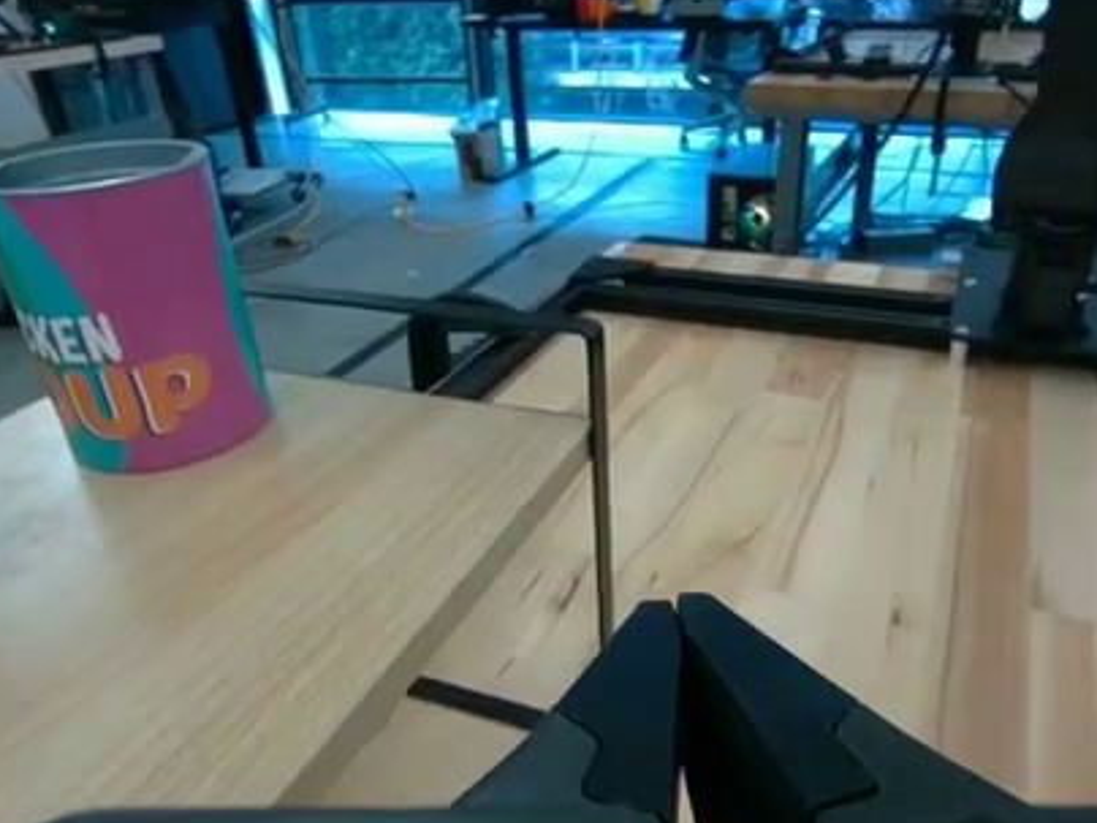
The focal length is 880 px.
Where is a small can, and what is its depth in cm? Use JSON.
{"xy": [107, 237], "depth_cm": 22.8}
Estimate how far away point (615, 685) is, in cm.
7.9
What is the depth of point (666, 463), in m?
0.55
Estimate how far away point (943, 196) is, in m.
3.20
